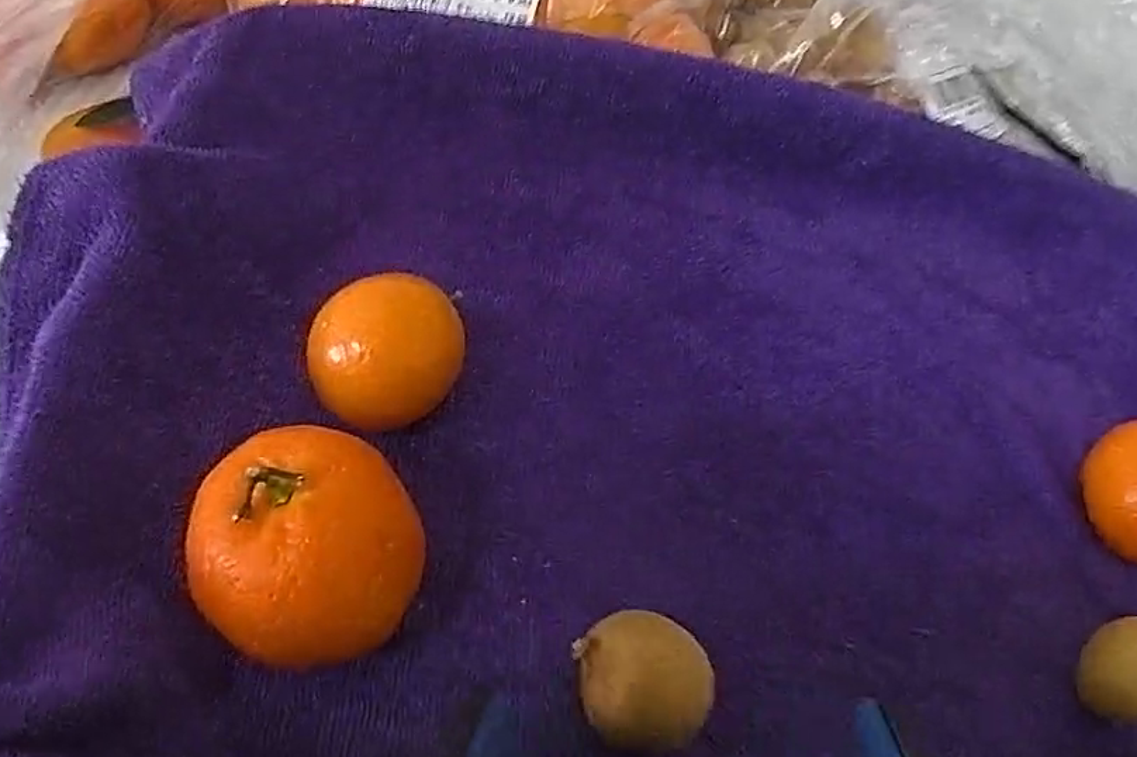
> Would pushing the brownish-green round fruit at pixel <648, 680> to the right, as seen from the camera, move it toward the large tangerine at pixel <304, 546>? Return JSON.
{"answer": "no"}
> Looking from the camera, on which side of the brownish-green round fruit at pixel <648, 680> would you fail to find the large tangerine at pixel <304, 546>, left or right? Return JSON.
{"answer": "right"}
